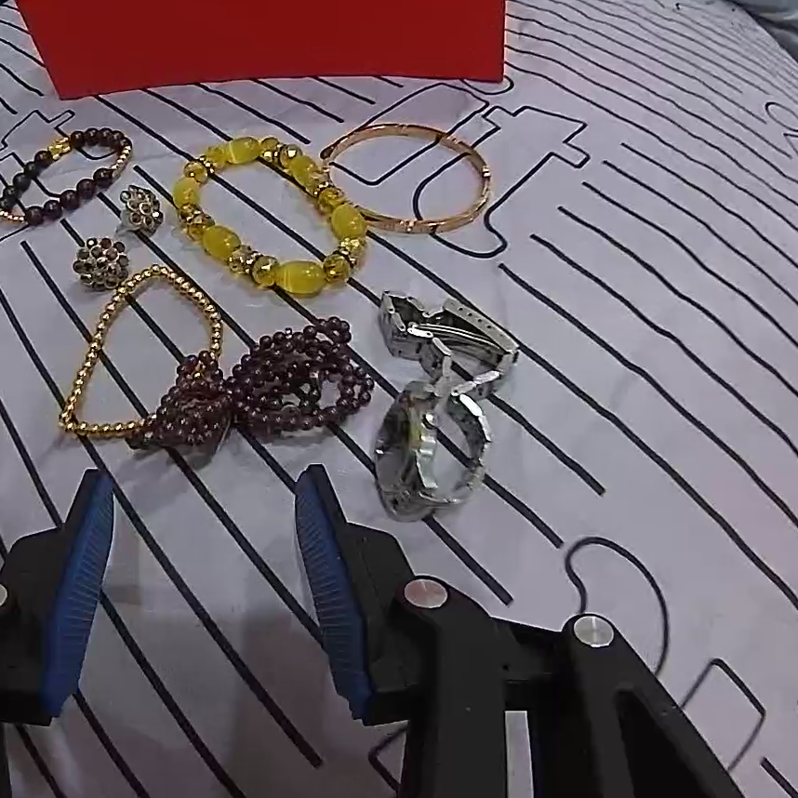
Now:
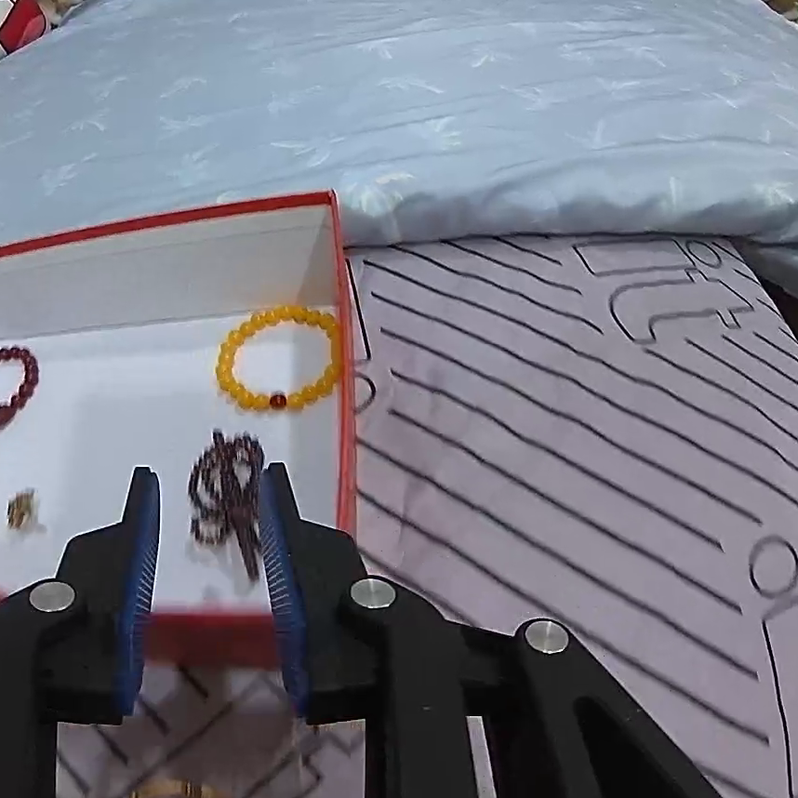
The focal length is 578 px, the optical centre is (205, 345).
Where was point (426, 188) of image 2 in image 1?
out of view
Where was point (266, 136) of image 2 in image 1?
out of view
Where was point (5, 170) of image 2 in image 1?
out of view
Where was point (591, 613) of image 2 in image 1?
[658, 86]
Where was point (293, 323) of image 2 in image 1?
out of view
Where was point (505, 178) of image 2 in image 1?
out of view
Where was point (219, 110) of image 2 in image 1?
out of view
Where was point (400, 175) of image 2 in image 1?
out of view
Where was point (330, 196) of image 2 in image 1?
out of view
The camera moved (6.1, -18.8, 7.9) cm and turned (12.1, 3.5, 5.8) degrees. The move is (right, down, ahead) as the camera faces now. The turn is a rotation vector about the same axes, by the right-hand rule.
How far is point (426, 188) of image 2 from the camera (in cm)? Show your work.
In image 1: out of view, so can't triangulate
Depth by eye ≈ 27.9 cm
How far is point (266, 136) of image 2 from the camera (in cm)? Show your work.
In image 1: out of view, so can't triangulate
Depth by eye ≈ 36.7 cm
